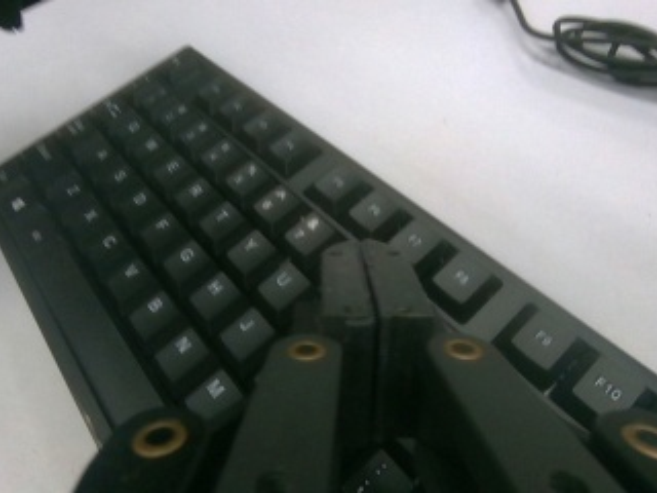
Input: Nearer to camera: the spot at column 113, row 294, or the spot at column 335, row 140?
Output: The spot at column 113, row 294.
Input: Nearer to camera: the spot at column 481, row 370, or the spot at column 655, row 354?
Output: The spot at column 481, row 370.
Input: Nearer to camera: the spot at column 438, row 169, or the spot at column 516, row 33?
Output: The spot at column 438, row 169.
Input: Please report the distance between the lens and the spot at column 230, row 401. In meters, please.
Output: 0.125 metres.
Input: Determine the distance from the spot at column 516, row 33 to the spot at column 113, row 294. In meters, please.
Output: 0.233 metres.
